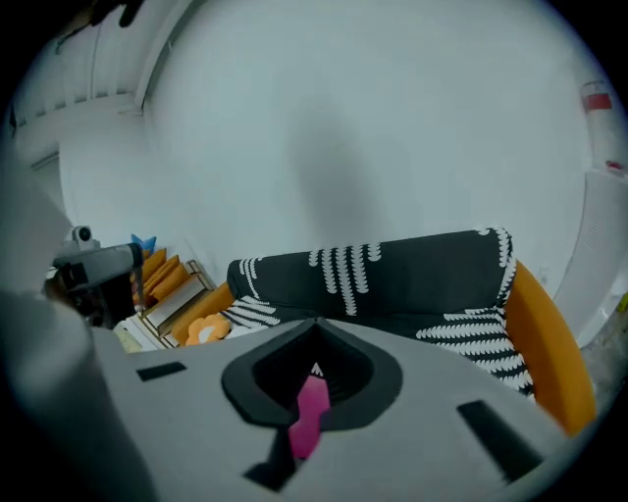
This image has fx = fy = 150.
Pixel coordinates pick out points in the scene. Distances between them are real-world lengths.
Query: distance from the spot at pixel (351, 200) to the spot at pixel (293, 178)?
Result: 255mm.
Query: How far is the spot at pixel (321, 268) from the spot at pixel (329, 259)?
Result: 55mm.
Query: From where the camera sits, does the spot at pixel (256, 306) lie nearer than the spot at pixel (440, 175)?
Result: No.
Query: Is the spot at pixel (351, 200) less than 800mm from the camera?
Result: Yes.
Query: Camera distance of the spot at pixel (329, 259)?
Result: 627mm.
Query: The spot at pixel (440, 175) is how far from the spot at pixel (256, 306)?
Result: 1141mm.
